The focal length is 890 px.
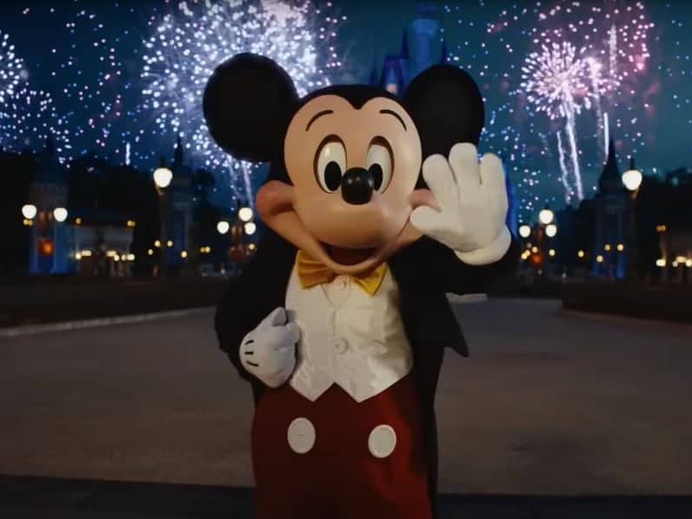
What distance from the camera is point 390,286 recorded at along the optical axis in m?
3.57

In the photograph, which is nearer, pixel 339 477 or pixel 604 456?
pixel 339 477

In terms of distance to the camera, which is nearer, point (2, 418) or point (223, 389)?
point (2, 418)

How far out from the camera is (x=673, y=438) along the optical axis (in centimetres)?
700

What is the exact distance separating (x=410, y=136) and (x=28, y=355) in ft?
34.5

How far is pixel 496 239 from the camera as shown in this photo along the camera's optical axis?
10.8ft

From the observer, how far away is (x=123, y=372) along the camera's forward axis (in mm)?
10922

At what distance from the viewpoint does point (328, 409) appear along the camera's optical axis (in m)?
3.42

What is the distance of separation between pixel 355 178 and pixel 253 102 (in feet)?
2.66

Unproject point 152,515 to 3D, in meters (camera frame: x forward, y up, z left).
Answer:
(4.91, -1.41, 1.07)

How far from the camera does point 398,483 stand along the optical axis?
11.0 feet

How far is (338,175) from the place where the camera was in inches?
136

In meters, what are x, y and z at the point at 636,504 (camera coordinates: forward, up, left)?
(5.07, -1.41, -1.67)

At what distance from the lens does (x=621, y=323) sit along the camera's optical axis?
2052 cm

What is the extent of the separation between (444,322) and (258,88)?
1287 mm

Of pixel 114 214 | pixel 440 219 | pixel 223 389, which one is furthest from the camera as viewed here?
pixel 114 214

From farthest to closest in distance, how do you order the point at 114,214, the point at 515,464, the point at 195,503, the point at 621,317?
the point at 114,214, the point at 621,317, the point at 515,464, the point at 195,503

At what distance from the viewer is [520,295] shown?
38254 millimetres

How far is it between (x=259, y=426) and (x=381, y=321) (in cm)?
64

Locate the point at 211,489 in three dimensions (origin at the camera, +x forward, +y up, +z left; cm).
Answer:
(539, -139, 82)

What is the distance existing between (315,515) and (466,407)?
16.8 feet

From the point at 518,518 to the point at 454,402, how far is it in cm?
386
